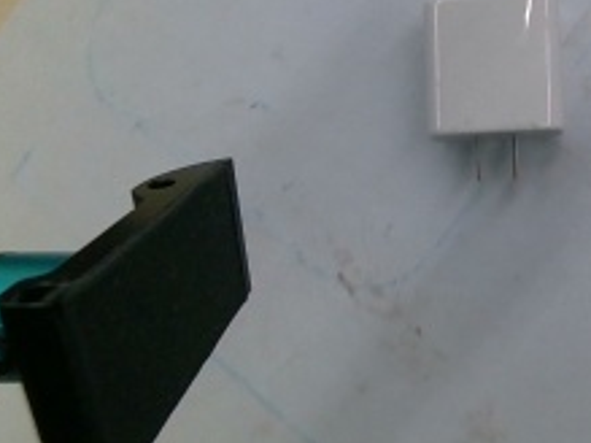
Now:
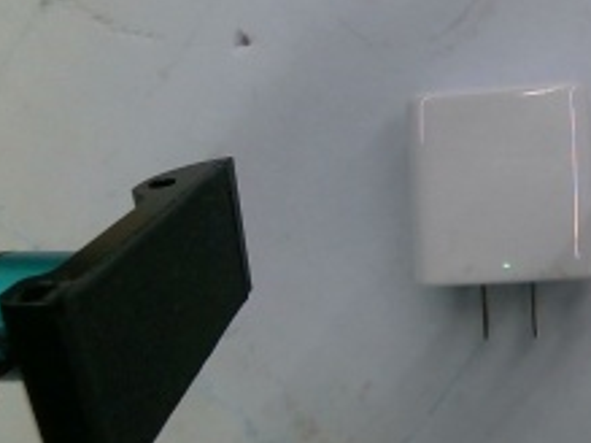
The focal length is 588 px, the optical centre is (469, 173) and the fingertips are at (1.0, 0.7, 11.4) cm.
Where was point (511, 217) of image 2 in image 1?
[498, 84]
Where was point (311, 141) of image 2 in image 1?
[350, 42]
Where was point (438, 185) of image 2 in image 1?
[446, 61]
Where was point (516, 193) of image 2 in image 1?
[502, 67]
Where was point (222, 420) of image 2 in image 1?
[279, 251]
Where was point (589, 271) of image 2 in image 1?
[554, 125]
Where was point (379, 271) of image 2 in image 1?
[400, 137]
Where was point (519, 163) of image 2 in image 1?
[505, 46]
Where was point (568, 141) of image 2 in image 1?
[541, 31]
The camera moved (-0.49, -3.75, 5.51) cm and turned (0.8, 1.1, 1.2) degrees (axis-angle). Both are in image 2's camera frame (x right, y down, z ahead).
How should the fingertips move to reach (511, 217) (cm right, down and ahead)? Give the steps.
In image 1: (498, 84)
Lens distortion: small
Without the rotation = (498, 84) rotated by (-0.8, -1.1, -1.2) degrees = (485, 92)
Parallax in y = 92 - 217 = -125 px
Pixels from centre = 92 - 173 = -81 px
Depth = (focal length · move down - pixels from centre · move ahead) / parallax = (588 · (-3.75) - (-81) · 5.51) / (-125) = (-2205 - (-446.31)) / (-125) = -1758.69 / (-125) = 14.1 cm
Right of the camera = (x - centre x) · depth / focal length = (511 - 469) · 14.1 / 588 = 1.0 cm
Down from the camera = (y - centre y) · depth / focal length = (217 - 173) · 14.1 / 588 = 1.1 cm
Offset = (right, down, depth) - fingertips = (1.0, 1.1, 14.1) - (1.0, 0.7, 11.4) = (0.0, 0.4, 2.7) cm
Would the fingertips close on that exact spot? no
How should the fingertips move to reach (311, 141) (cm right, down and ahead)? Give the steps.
In image 1: (350, 42)
Lens distortion: small
Without the rotation = (350, 42) rotated by (-0.8, -1.1, -1.2) degrees = (336, 53)
Parallax in y = 53 - 141 = -88 px
Pixels from centre = 53 - 173 = -120 px
Depth = (focal length · move down - pixels from centre · move ahead) / parallax = (588 · (-3.75) - (-120) · 5.51) / (-88) = (-2205 - (-661.2)) / (-88) = -1543.8 / (-88) = 17.5 cm
Right of the camera = (x - centre x) · depth / focal length = (311 - 469) · 17.5 / 588 = -4.7 cm
Down from the camera = (y - centre y) · depth / focal length = (141 - 173) · 17.5 / 588 = -1.0 cm
Offset = (right, down, depth) - fingertips = (-4.7, -1.0, 17.5) - (1.0, 0.7, 11.4) = (-5.7, -1.7, 6.1) cm
Would the fingertips close on that exact spot? no
